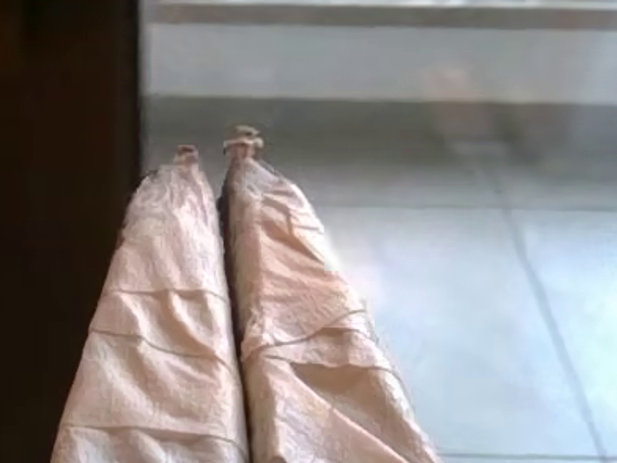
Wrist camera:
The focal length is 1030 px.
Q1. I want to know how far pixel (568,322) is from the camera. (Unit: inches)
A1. roughly 74.5 in

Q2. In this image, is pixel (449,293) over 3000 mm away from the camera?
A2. no

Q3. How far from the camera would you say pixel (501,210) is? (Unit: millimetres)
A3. roughly 2118 mm

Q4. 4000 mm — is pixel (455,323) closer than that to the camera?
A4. yes

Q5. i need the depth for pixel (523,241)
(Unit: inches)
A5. roughly 80.8 in

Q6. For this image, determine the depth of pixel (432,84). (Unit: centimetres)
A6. roughly 230.0 cm

